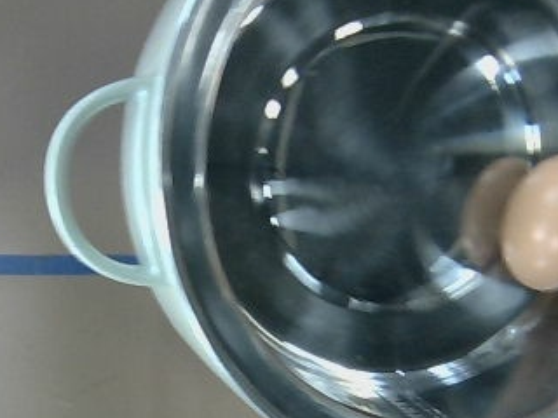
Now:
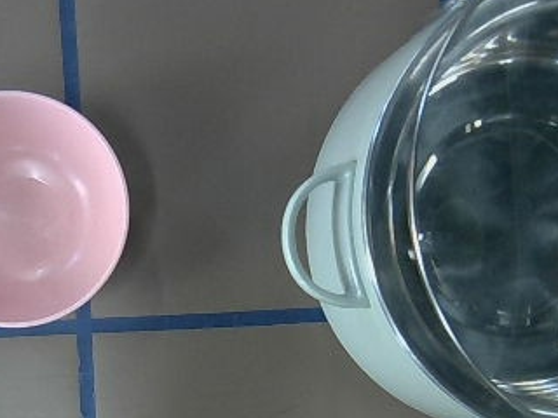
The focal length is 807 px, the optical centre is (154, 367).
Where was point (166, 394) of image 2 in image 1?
out of view
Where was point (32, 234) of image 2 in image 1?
out of view
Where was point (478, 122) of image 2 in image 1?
[355, 25]
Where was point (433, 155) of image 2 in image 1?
[291, 70]
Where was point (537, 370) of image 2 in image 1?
[405, 357]
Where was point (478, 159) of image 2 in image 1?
[355, 74]
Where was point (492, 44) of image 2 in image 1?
out of view
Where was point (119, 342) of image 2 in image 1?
out of view
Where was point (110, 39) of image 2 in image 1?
out of view
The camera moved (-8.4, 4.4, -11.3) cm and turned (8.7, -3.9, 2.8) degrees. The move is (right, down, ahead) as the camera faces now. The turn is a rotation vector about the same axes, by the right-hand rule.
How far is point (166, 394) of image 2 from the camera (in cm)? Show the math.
Match in image 1: out of view, so can't triangulate
Depth by eye ≈ 52.6 cm
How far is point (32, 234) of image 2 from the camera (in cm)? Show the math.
Match in image 1: out of view, so can't triangulate
Depth by eye ≈ 50.6 cm
